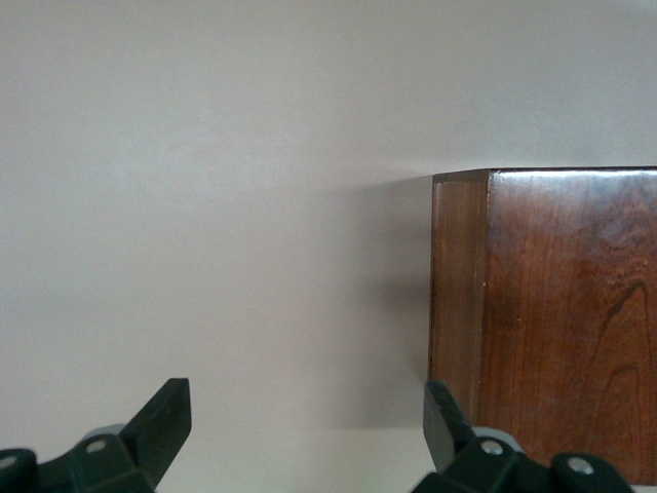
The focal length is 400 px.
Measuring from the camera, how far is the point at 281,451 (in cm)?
66.0

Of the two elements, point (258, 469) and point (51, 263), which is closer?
point (51, 263)

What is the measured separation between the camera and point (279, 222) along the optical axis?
602 mm

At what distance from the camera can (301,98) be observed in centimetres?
57.4

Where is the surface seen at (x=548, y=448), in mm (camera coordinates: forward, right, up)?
(427, 235, -214)

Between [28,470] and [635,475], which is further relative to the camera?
[635,475]

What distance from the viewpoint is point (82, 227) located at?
602 millimetres

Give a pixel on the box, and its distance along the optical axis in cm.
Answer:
(554, 318), 40.4 cm

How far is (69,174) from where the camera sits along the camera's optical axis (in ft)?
1.94

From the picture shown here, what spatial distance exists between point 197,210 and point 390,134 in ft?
1.01

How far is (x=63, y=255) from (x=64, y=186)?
4.15 inches

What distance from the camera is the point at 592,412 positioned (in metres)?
0.42

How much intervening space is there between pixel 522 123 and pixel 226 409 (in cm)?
63.8

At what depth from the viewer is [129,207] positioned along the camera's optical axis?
598 millimetres

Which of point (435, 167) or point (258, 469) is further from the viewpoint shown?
point (258, 469)

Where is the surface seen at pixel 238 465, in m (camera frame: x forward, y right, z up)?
(0.664, -0.156, -0.361)

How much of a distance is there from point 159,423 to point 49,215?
2.017 ft

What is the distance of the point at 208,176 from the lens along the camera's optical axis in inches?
23.28
